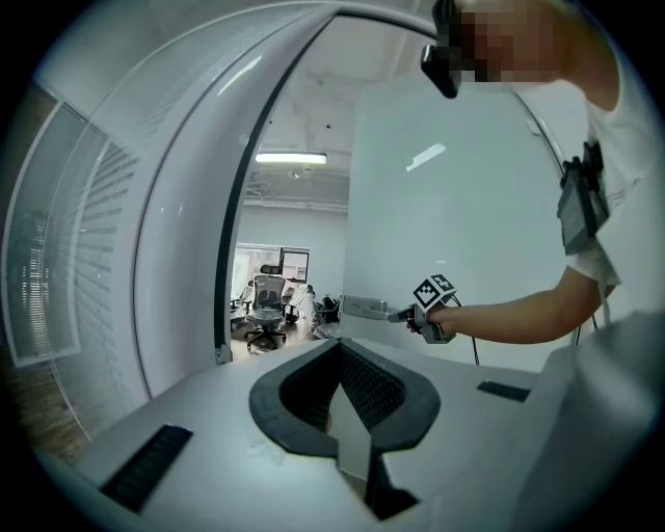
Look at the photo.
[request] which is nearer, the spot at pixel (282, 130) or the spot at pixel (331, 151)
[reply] the spot at pixel (282, 130)
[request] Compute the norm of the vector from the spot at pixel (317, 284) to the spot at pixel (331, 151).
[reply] 10.0 feet
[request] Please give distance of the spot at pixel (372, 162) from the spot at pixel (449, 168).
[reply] 1.2 feet
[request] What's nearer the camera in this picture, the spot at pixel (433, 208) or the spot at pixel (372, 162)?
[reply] the spot at pixel (433, 208)
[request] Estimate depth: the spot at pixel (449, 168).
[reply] 1.5 feet
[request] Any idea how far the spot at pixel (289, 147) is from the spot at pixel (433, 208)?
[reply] 10.3 feet
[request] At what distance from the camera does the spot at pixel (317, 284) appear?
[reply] 13.1 feet
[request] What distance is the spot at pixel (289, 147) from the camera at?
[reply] 8.3 feet
